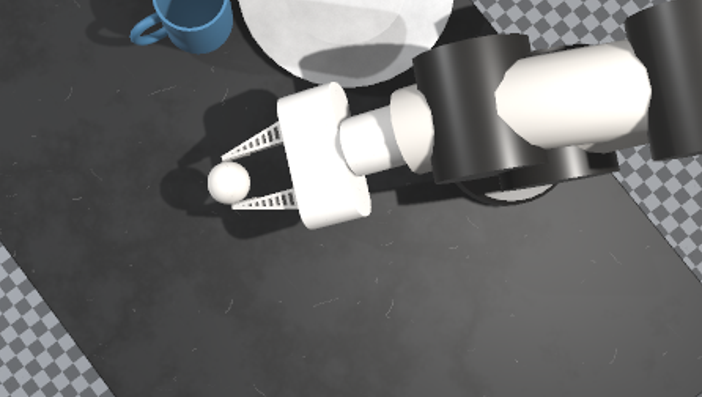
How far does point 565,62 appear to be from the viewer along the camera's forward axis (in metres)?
0.831

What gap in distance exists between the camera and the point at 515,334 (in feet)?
3.601

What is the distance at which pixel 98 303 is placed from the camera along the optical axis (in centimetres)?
106.7

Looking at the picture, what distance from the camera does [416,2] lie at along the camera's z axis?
1103 millimetres

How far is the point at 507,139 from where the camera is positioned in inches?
33.66

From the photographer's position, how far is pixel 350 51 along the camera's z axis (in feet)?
3.596

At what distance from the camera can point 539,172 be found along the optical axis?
88.0 centimetres

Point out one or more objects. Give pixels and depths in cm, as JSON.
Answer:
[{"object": "ball", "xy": [229, 183], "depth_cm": 98.3}, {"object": "mug", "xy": [189, 7], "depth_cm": 108.9}]
